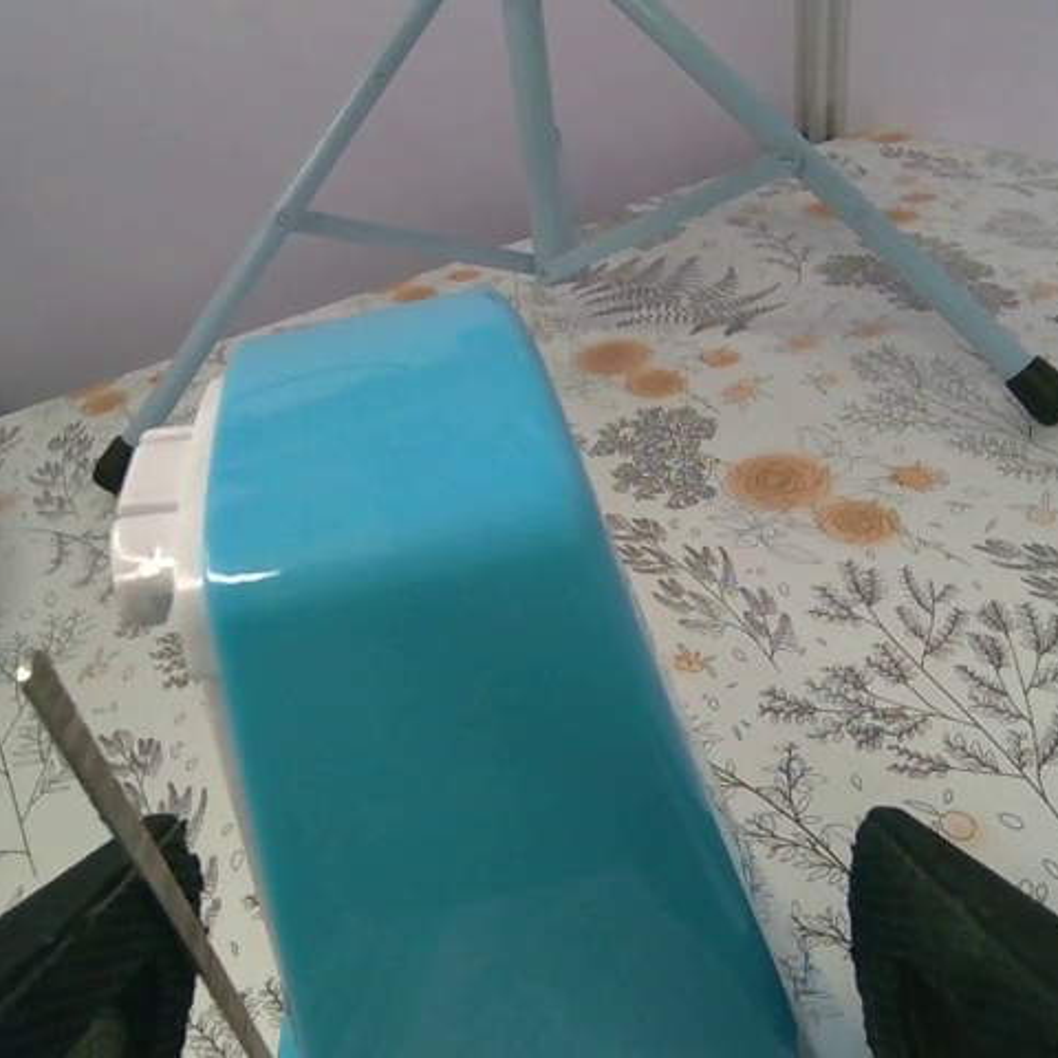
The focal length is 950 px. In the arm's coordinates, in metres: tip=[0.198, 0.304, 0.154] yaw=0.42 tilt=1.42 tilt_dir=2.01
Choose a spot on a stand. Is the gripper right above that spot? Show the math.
Stand: at (1043, 391)
Spot straight below the gripper: (532, 874)
Gap right in the image: about 0.193 m
Gap up in the image: about 0.297 m
Image right, in the arm's axes = (cos(yaw), sin(yaw)) = (cos(0.42), sin(0.42)) = (0.913, 0.408)
Image up, in the arm's axes = (-sin(yaw), cos(yaw)) = (-0.408, 0.913)
Move = gap right * image right + gap up * image up = 0.193 * (0.913, 0.408) + 0.297 * (-0.408, 0.913) = (0.055, 0.350) m
Goal = tip + move = (0.198, 0.304) + (0.055, 0.350) = (0.253, 0.654) m
Distance to move = sqrt(0.055^2 + 0.350^2) = 0.354 m
Lined up (within 0.02 m)? 0.354 >= 0.02, so no
